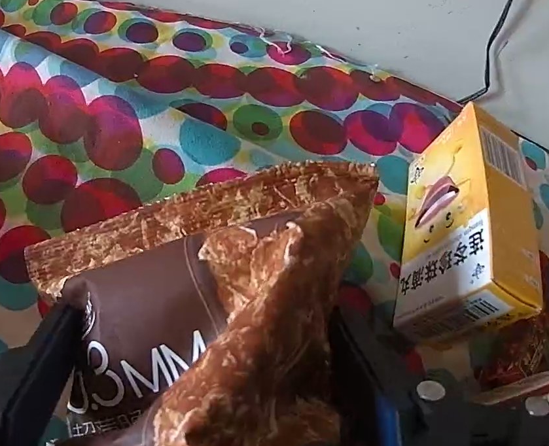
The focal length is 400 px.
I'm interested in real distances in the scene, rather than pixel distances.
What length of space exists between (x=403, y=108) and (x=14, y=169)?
0.660 ft

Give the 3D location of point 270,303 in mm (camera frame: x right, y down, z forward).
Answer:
(-1, 16, 80)

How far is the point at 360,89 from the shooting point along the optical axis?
216mm

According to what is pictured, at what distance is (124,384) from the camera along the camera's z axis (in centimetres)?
8.7

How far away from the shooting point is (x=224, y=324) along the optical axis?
0.292 ft

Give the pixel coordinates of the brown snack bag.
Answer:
(207, 350)

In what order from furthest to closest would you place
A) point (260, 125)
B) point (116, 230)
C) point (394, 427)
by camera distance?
point (260, 125)
point (116, 230)
point (394, 427)

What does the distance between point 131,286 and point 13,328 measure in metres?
0.065

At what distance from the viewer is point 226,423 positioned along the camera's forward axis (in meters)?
0.067

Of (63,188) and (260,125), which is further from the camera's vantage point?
(260,125)

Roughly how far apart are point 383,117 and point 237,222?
14.3cm

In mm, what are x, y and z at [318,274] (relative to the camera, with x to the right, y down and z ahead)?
(10, 12, 90)

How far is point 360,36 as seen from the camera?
23.2 cm

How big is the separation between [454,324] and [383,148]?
0.342ft

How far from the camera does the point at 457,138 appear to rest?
15.4 cm

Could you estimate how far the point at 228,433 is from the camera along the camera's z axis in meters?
0.067

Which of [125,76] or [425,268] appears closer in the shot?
[425,268]

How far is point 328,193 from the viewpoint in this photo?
0.351 ft
